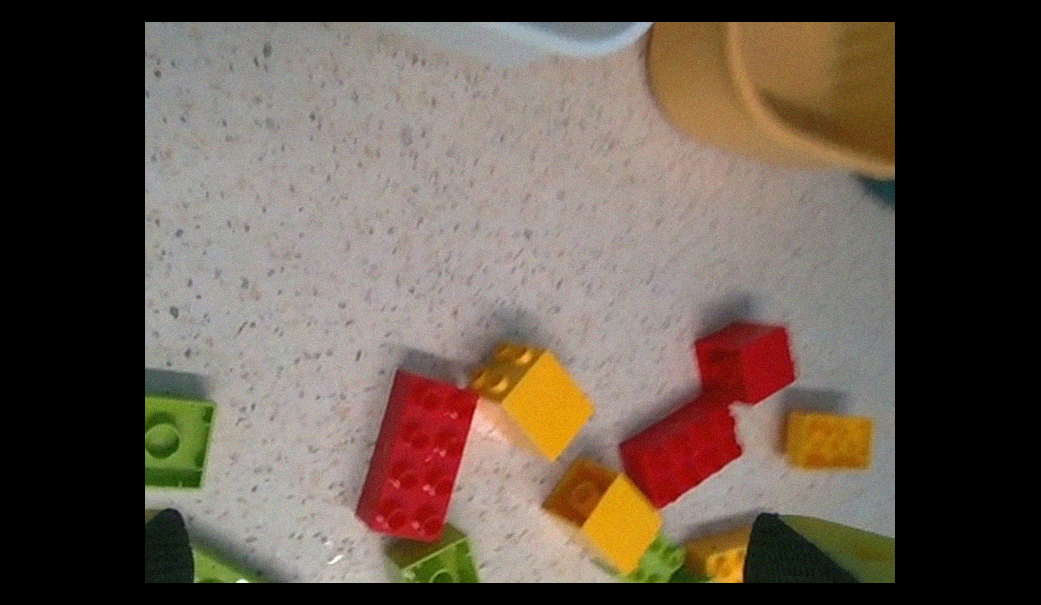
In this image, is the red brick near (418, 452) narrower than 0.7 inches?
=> no
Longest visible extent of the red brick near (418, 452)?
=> about 2.5 inches
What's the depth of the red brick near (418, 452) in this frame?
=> about 10.7 inches
